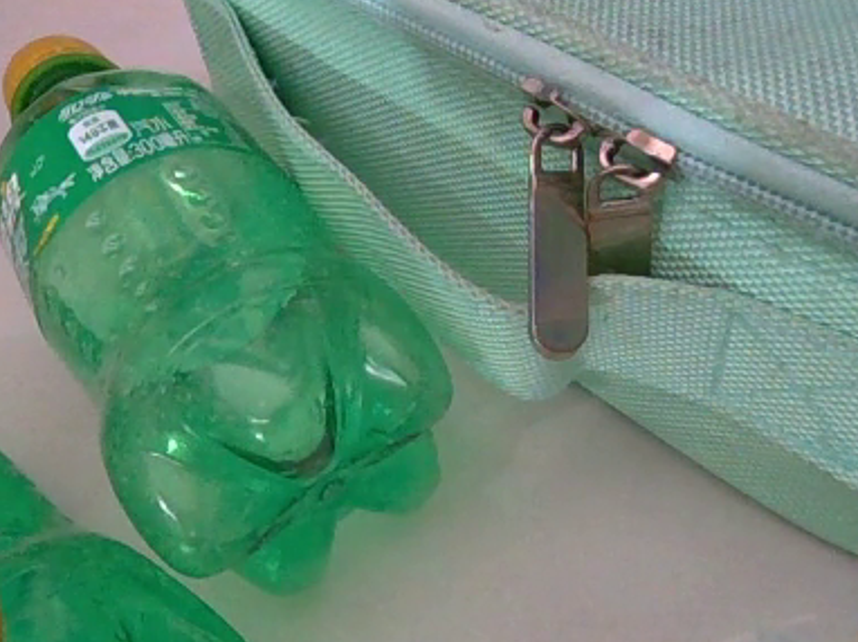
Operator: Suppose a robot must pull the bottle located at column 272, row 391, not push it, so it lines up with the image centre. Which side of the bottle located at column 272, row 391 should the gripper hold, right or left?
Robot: right
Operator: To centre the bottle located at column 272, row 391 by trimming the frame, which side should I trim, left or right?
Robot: right
